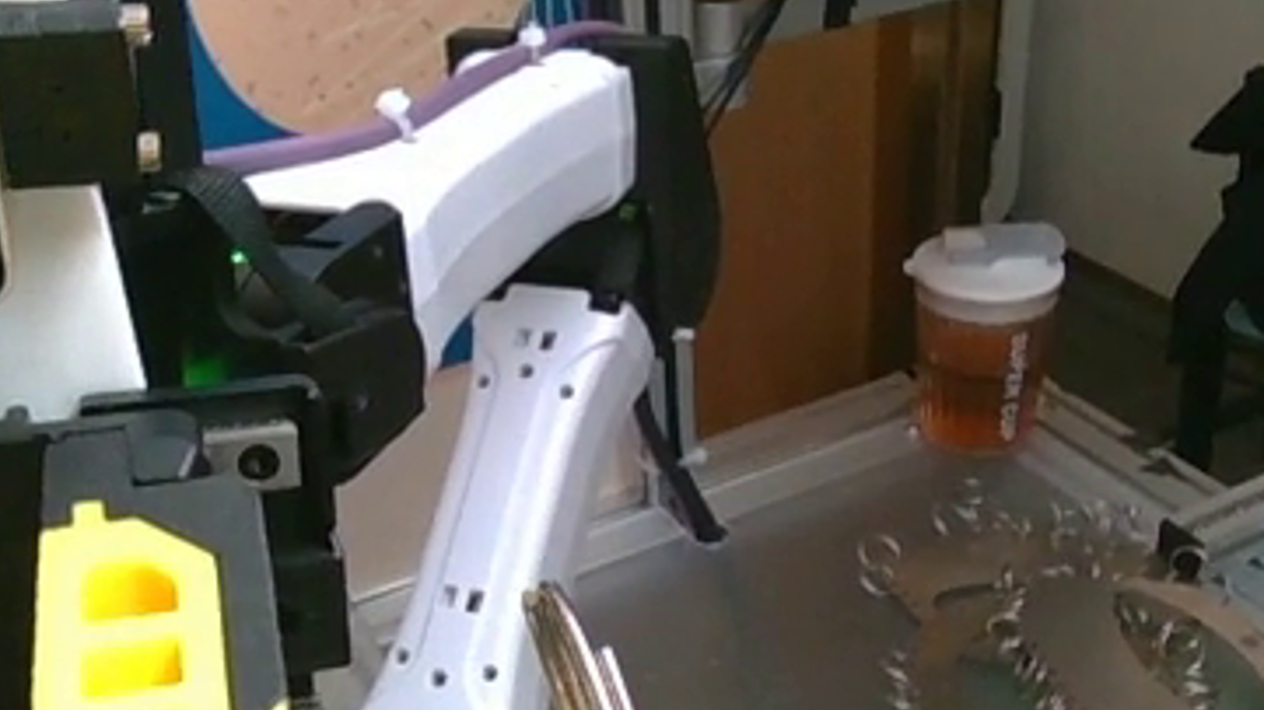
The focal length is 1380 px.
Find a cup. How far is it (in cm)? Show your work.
Location: (985, 281)
Edge pixels: (985, 229), (985, 452)
Size in pixels = 452 - 229 = 223 px
Physical size ≈ 14.6 cm
Depth = focal length · physical size / size in pixels = 1380 · 14.6 / 223 = 90.3 cm
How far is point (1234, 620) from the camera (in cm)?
71.8
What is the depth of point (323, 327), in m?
0.300
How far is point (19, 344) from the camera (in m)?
0.185
